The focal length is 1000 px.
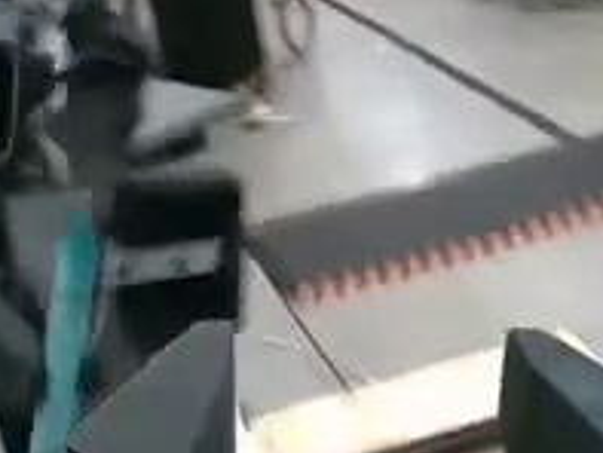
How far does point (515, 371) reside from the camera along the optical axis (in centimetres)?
9.3

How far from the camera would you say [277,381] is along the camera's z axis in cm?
232.1

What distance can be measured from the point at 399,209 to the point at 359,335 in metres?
0.697

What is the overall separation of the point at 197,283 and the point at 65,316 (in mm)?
94

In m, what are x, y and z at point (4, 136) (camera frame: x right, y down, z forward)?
(-0.098, -0.030, 0.325)

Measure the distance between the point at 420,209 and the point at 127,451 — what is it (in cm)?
303.8

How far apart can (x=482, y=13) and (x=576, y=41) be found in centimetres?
68.4

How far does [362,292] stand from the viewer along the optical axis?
269.2cm

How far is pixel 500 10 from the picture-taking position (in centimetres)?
481.0

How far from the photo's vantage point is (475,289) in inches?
103.73

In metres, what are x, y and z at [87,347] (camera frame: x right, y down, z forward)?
(-0.057, 0.032, 0.264)

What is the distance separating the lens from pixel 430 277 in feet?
8.956

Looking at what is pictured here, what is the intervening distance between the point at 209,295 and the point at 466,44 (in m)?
4.241

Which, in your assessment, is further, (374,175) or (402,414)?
(374,175)

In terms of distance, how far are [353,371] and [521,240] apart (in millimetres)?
750

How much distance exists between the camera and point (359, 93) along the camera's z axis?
409.0 cm

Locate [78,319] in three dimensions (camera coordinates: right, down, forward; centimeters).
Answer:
(-6.1, 2.5, 26.8)

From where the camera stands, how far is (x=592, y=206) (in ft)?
9.730

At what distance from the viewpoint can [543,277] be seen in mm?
2653
